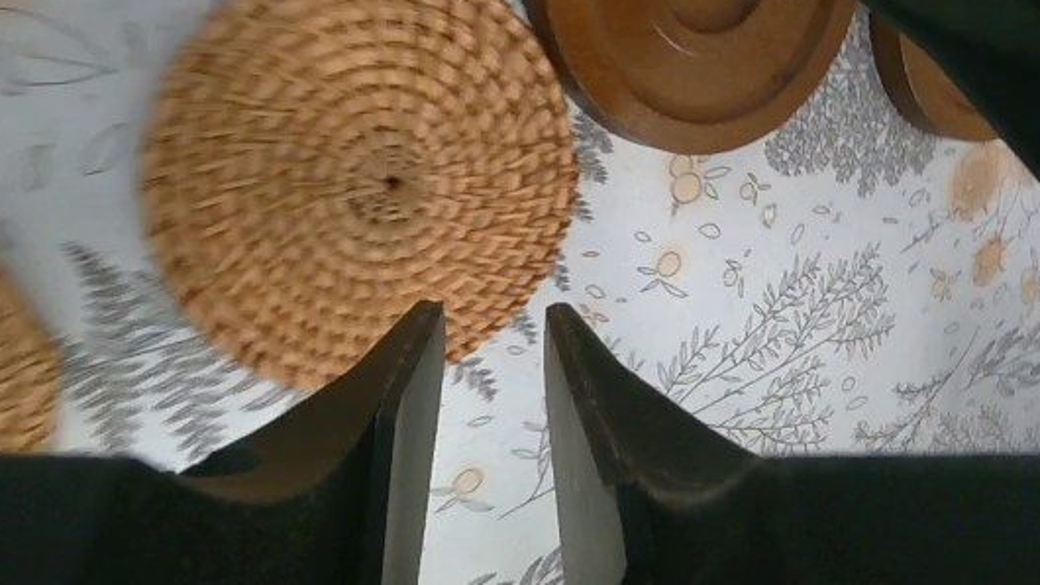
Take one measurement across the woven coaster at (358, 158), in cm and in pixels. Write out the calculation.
Actual size ≈ 10.3 cm
Edges: (146, 203), (567, 126)
Size in the image = √((567 − 146)² + (203 − 126)²) = 428 px
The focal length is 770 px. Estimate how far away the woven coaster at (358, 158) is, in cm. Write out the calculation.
Distance from the camera = focal length × actual size / size in the image = 770 × 10.3 / 428 = 18.5 cm
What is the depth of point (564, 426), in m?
0.102
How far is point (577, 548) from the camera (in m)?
0.084
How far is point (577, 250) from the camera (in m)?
0.219
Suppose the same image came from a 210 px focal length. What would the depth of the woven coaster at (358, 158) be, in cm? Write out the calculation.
Distance from the camera = focal length × actual size / size in the image = 210 × 10.3 / 428 = 5.1 cm
